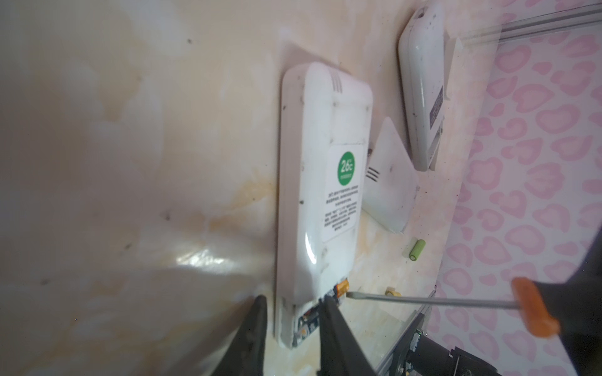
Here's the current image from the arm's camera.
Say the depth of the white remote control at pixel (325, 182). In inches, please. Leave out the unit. 3.5
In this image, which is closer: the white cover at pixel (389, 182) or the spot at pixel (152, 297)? spot at pixel (152, 297)
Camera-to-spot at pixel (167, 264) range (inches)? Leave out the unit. 2.6
